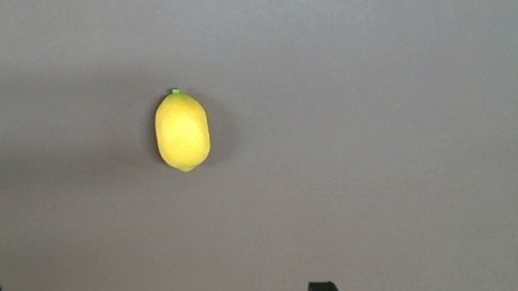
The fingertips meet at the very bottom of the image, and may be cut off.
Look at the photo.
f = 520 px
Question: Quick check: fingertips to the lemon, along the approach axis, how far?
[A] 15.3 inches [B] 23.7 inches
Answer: [A]

